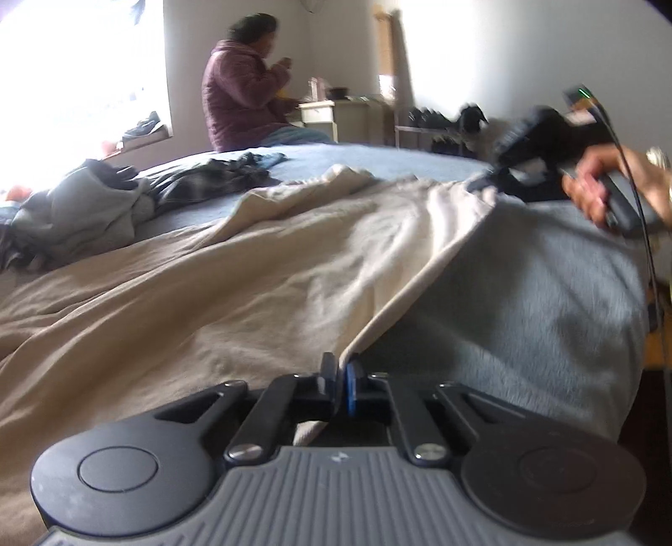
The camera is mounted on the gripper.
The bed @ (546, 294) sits 19 centimetres from the camera.
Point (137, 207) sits 41 centimetres from the camera.
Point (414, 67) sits 154 centimetres from the camera.
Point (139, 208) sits 41 centimetres from the camera.
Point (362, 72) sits 183 centimetres from the camera.
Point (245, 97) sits 108 centimetres from the camera.
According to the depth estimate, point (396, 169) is 54 centimetres from the camera.
